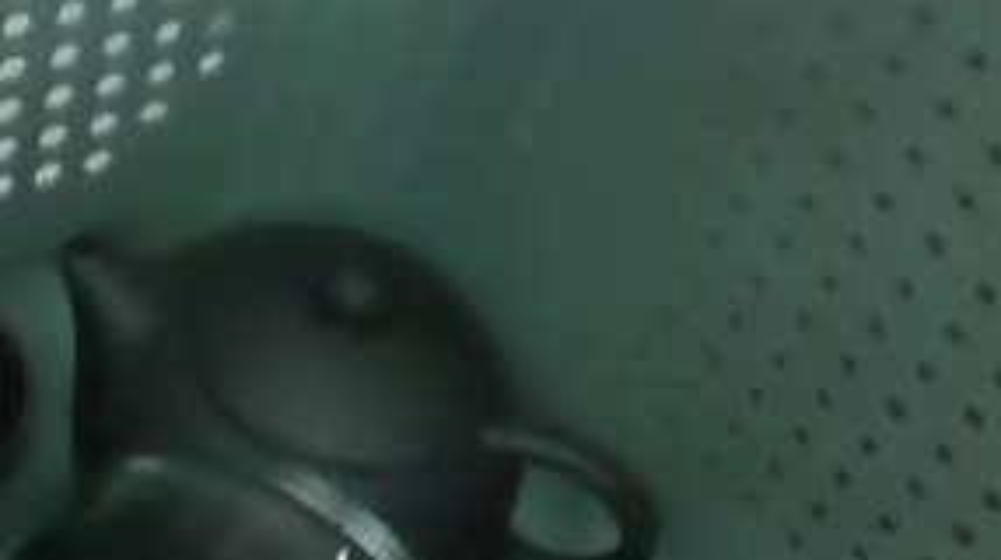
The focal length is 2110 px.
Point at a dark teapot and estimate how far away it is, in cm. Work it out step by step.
Location: (274, 351)
Endpoints: (74, 305), (637, 484)
Size in the image = sqrt((637 - 74)**2 + (484 - 305)**2) = 591 px
True size ~ 10.2 cm
Distance from the camera = focal length * true size / size in the image = 2110 * 10.2 / 591 = 36.4 cm
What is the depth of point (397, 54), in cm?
39.1
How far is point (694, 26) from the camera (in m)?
0.341
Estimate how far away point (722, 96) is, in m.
0.342
